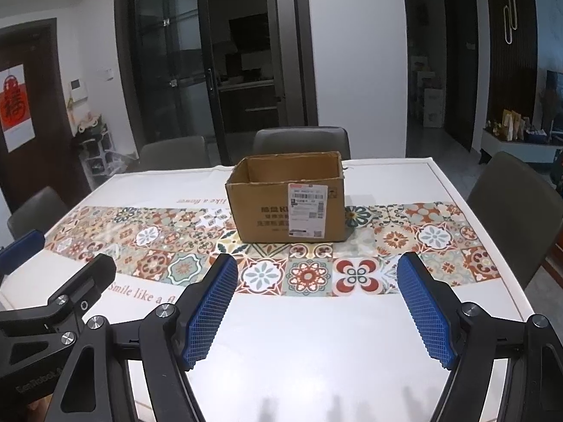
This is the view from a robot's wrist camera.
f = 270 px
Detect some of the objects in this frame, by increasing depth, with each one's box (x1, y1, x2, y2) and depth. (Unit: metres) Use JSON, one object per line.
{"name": "brown cardboard box", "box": [226, 152, 346, 243], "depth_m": 0.500}
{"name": "patterned table runner", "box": [46, 202, 500, 296], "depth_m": 0.571}
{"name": "dark gray chair", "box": [253, 126, 351, 160], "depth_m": 0.982}
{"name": "dark gray chair", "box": [134, 136, 211, 171], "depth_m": 1.024}

